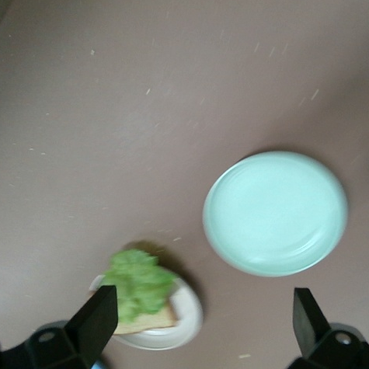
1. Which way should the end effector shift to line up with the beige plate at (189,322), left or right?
Left
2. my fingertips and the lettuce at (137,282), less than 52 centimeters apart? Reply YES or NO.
YES
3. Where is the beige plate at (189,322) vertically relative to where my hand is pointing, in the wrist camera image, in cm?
23.6 centimeters down
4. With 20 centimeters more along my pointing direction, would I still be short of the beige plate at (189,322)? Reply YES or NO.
YES
